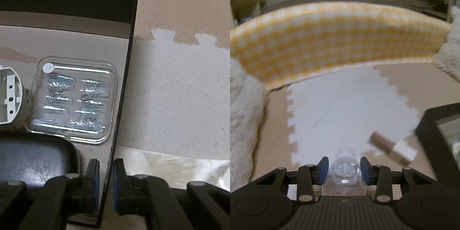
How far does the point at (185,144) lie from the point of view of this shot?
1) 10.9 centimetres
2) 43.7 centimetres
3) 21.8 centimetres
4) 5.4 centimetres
3
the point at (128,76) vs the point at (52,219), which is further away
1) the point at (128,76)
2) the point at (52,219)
1
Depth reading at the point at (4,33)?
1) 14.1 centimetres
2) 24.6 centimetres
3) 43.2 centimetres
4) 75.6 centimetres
2
